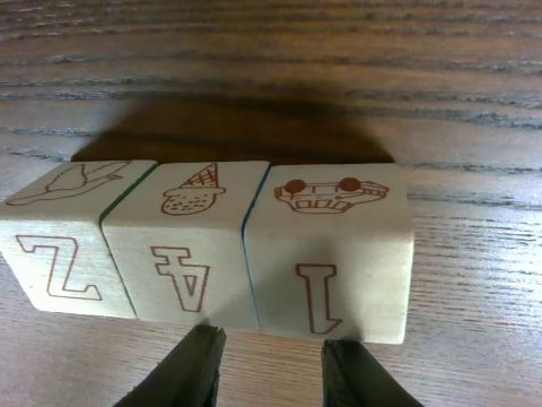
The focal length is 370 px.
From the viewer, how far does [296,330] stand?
79mm

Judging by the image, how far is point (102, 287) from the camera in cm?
8.4

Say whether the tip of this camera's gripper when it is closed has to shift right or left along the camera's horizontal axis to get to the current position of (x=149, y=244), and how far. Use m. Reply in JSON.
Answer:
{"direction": "left", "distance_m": 0.024}

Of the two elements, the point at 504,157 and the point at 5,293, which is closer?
the point at 504,157

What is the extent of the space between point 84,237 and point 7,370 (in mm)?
155

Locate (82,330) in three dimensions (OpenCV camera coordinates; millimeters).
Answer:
(-77, 52, 148)

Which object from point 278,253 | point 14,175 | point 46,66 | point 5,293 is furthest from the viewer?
point 5,293

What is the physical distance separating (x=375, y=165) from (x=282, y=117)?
0.081 ft

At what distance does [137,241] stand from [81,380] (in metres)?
0.135

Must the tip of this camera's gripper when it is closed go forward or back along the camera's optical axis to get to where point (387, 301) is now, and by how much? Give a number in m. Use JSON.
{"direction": "back", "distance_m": 0.025}

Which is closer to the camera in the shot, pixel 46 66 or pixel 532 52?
pixel 532 52

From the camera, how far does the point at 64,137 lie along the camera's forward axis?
4.01 inches

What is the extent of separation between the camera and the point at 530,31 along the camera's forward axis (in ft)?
0.227

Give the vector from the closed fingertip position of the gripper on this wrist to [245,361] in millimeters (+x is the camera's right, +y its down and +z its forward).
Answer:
(-9, 25, 43)

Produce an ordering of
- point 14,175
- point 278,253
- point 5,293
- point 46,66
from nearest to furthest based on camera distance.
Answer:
point 278,253 → point 46,66 → point 14,175 → point 5,293

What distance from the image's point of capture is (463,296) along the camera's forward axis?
0.338ft

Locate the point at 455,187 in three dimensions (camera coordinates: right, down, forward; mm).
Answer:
(44, -4, 87)

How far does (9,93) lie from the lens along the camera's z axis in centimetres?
9.8

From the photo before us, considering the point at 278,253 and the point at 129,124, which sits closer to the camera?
the point at 278,253

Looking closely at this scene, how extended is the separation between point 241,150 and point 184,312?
4.1cm

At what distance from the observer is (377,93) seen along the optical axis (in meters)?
0.080

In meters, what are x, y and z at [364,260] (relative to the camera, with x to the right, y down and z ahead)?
(0.017, 0.010, 0.066)

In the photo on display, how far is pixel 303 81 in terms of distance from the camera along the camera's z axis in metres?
0.082

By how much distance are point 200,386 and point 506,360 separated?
95mm

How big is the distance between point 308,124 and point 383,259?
0.123 ft

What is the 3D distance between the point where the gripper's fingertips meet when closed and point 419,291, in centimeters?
4.6

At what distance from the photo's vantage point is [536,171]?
0.082 m
